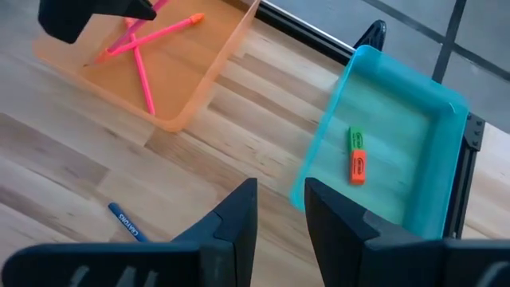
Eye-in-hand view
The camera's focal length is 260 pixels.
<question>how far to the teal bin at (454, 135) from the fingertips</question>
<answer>Roughly 38.4 cm</answer>
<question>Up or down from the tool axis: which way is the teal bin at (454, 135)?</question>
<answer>Down</answer>
